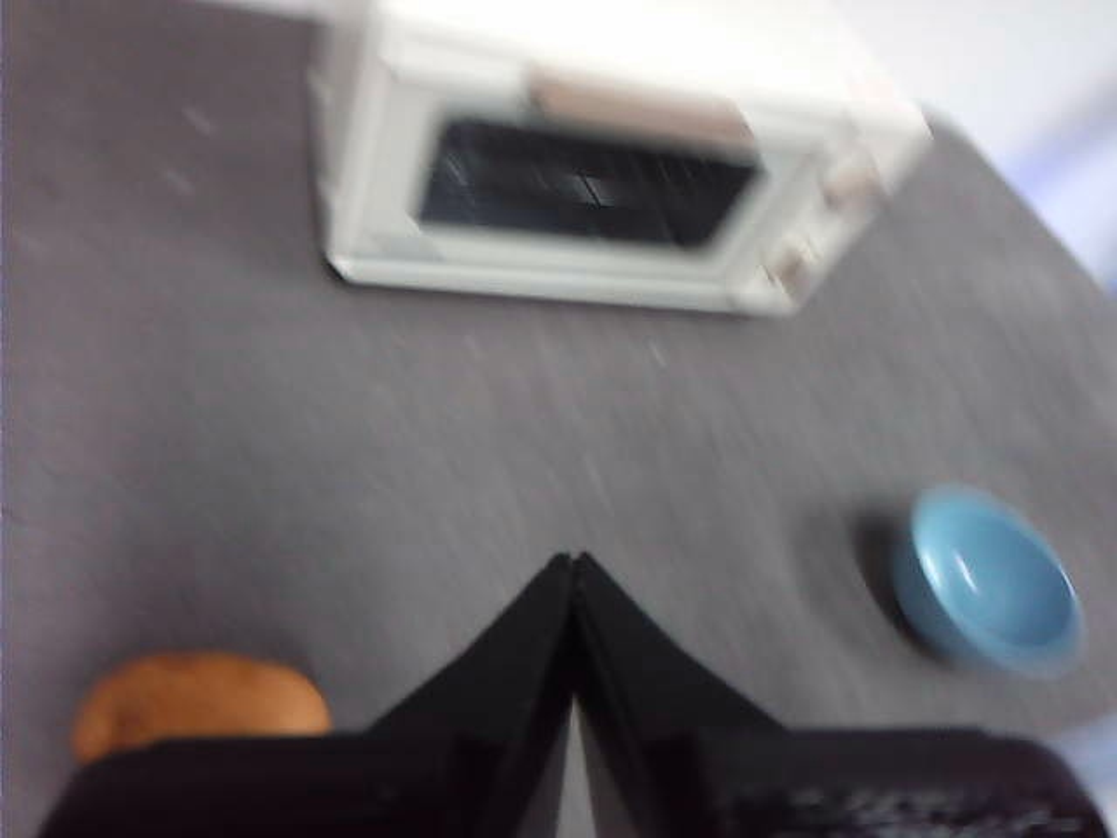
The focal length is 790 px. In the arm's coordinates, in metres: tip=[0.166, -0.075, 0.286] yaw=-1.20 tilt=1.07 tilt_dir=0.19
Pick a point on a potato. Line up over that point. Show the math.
Potato: pixel (198, 704)
Spot straight below the gripper: below the image
Gap right in the image ≈ -0.076 m
Gap up in the image ≈ 0.056 m
Image right, in the arm's axes = (cos(yaw), sin(yaw)) = (cos(-1.20), sin(-1.20)) = (0.362, -0.932)
Image up, in the arm's axes = (-sin(yaw), cos(yaw)) = (0.932, 0.362)
Move = gap right × image right + gap up × image up = -0.076 × (0.362, -0.932) + 0.056 × (0.932, 0.362) = (0.025, 0.091) m
Target = tip + move = (0.166, -0.075) + (0.025, 0.091) = (0.191, 0.016) m
Distance to move = √(0.025² + 0.091²) = 0.094 m
Already lined up (within 0.02 m)? 0.094 ≥ 0.02, so no
